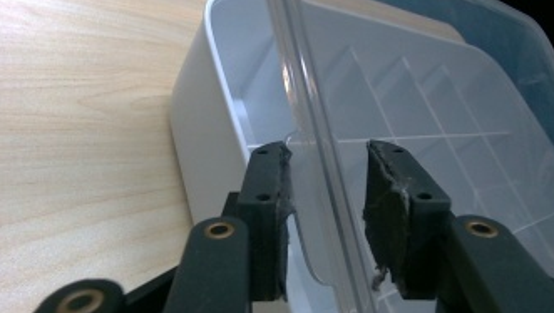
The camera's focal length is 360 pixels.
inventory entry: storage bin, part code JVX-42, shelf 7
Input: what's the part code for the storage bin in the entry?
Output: the part code is JVX-42.
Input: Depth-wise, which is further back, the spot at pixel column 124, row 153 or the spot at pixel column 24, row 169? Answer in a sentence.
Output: Of the spot at pixel column 124, row 153 and the spot at pixel column 24, row 169, the more remote from the camera is the spot at pixel column 124, row 153.
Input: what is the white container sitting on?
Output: a light wood-look surface
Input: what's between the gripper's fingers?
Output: the edge of a clear plastic piece
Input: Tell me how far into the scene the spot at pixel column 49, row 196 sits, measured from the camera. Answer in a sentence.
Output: The spot at pixel column 49, row 196 sits 6.7 inches from the camera.
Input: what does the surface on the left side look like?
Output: it's a pale surface with a wood grain look.
